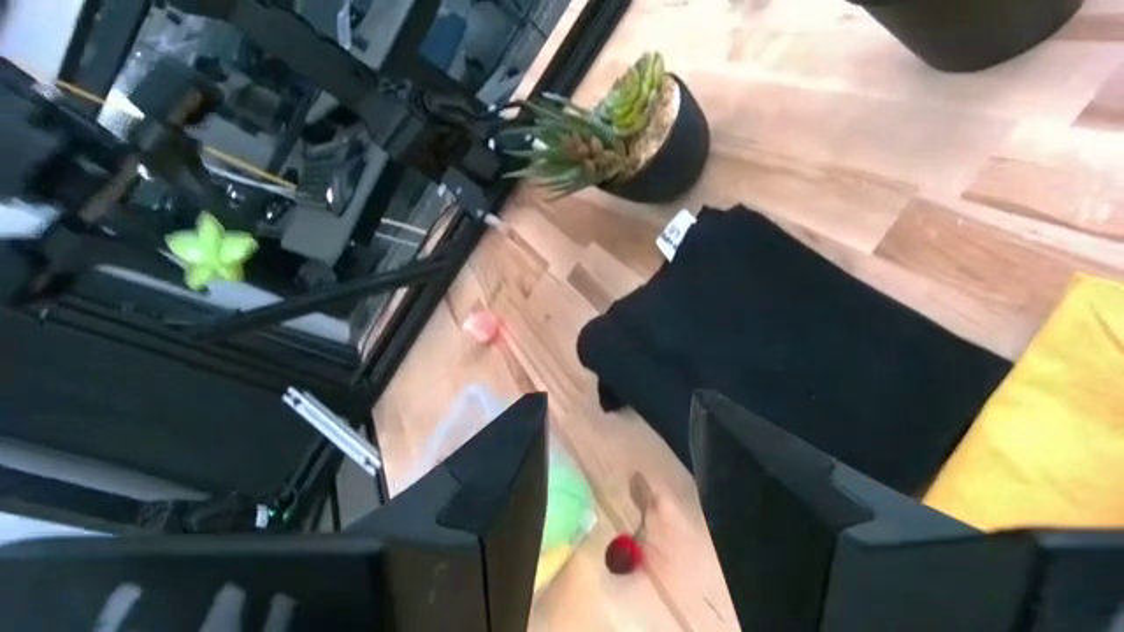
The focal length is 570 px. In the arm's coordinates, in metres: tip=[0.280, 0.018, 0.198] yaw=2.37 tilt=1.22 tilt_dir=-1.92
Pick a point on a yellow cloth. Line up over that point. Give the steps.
Yellow cloth: at (1031, 474)
Going straight down, the gripper lands at: (1008, 587)
Gap right in the image ≈ 0.027 m
Gap up in the image ≈ 0.034 m
Image right, in the arm's axes = (cos(yaw), sin(yaw)) = (cos(2.37), sin(2.37)) = (-0.717, 0.697)
Image up, in the arm's axes = (-sin(yaw), cos(yaw)) = (-0.697, -0.717)
Move = gap right × image right + gap up × image up = 0.027 × (-0.717, 0.697) + 0.034 × (-0.697, -0.717) = (-0.043, -0.006) m
Target = tip + move = (0.280, 0.018) + (-0.043, -0.006) = (0.237, 0.012) m
Distance to move = √((-0.043)² + (-0.006)²) = 0.043 m
Lined up already (within 0.02 m)? 0.043 ≥ 0.02, so no
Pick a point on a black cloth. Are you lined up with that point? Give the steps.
Black cloth: at (750, 323)
Going straight down, the gripper lands at: (1008, 587)
Gap right in the image ≈ -0.066 m
Gap up in the image ≈ 0.154 m
Image right, in the arm's axes = (cos(yaw), sin(yaw)) = (cos(2.37), sin(2.37)) = (-0.717, 0.697)
Image up, in the arm's axes = (-sin(yaw), cos(yaw)) = (-0.697, -0.717)
Move = gap right × image right + gap up × image up = -0.066 × (-0.717, 0.697) + 0.154 × (-0.697, -0.717) = (-0.060, -0.156) m
Target = tip + move = (0.280, 0.018) + (-0.060, -0.156) = (0.220, -0.138) m
Distance to move = √((-0.060)² + (-0.156)²) = 0.167 m
Lined up (within 0.02 m)? 0.167 ≥ 0.02, so no
